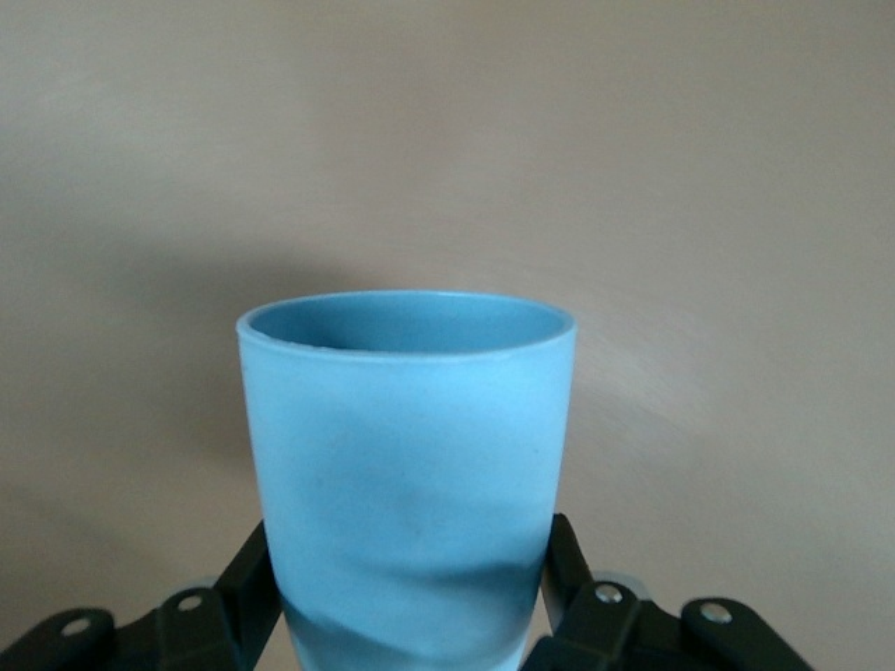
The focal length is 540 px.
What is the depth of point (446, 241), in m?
0.274
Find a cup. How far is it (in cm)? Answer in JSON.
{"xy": [409, 411], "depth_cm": 10.2}
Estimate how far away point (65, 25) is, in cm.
25.0
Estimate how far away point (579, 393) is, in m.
0.286
